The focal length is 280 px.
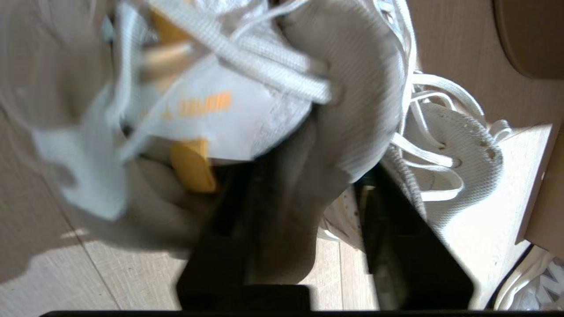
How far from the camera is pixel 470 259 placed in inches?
18.18
